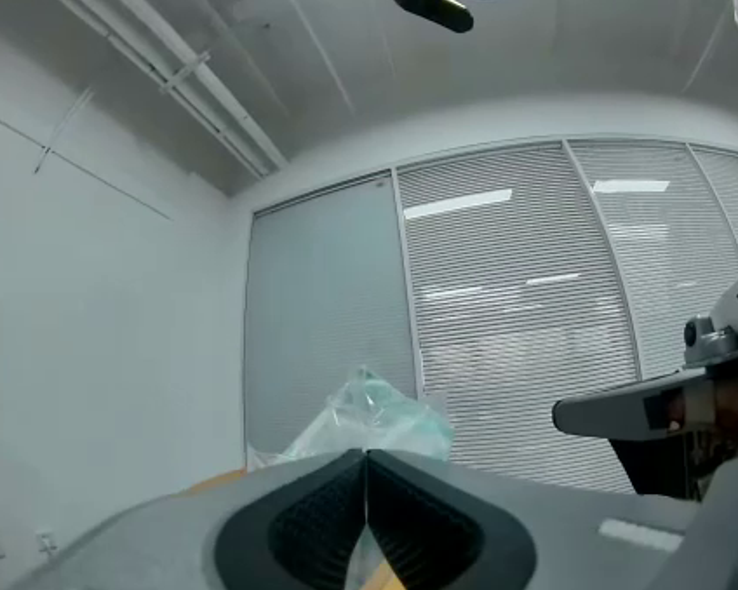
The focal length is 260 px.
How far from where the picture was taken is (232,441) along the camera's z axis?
1.372m

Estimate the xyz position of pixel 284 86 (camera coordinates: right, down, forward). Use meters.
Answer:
(-0.751, -1.923, 2.030)

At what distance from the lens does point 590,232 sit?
3.914ft

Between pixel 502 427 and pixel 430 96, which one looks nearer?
pixel 502 427

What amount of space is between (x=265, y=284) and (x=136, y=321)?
81.9 cm

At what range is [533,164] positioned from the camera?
1.413 metres

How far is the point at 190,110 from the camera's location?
136.5 cm

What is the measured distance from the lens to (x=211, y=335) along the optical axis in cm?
161.3

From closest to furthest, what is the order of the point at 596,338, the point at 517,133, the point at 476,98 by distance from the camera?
1. the point at 596,338
2. the point at 517,133
3. the point at 476,98

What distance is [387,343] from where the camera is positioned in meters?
1.340

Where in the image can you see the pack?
(375, 415)

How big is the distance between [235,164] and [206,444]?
237.2 centimetres

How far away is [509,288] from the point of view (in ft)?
4.090

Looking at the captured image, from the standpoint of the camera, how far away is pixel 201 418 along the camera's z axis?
134.4 cm

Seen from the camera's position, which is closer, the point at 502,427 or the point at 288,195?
the point at 502,427

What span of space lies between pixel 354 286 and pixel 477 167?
1.067m

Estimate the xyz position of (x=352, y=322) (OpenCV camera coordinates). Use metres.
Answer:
(-0.091, 0.153, 1.434)

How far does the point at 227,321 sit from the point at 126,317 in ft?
2.169
